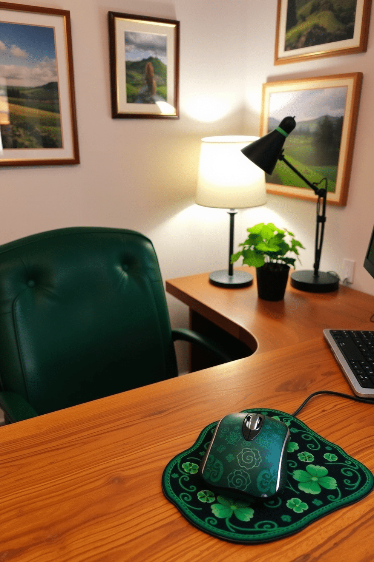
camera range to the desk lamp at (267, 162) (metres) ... 1.89
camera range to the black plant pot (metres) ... 1.92
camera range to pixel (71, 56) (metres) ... 2.04
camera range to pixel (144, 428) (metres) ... 1.30
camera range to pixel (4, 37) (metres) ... 1.95
